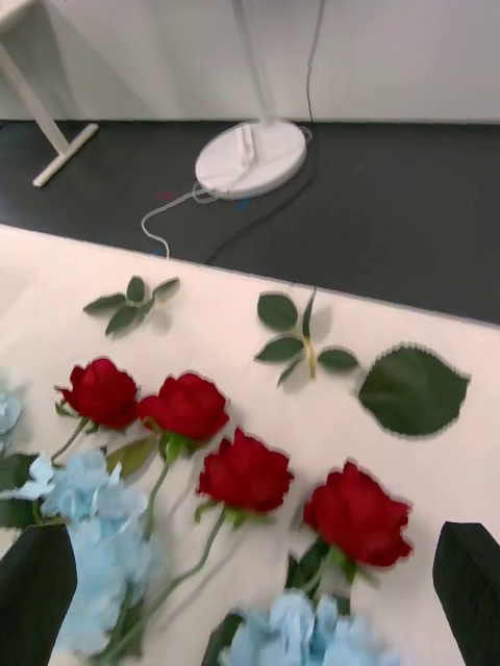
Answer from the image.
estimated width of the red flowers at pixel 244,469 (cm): 7.6
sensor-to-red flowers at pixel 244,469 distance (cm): 34.5
